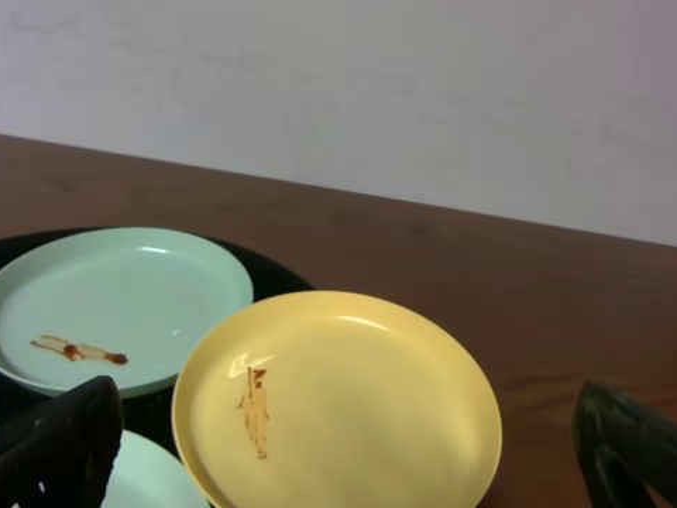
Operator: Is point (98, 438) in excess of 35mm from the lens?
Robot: yep
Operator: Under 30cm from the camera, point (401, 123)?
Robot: nope
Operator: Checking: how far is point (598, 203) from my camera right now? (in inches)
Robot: The camera is 23.6in from point (598, 203).
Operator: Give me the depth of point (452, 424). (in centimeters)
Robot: That's 28.7cm.
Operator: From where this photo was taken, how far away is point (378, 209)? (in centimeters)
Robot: It's 57.5cm away.
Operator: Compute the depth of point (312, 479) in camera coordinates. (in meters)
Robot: Roughly 0.250m.
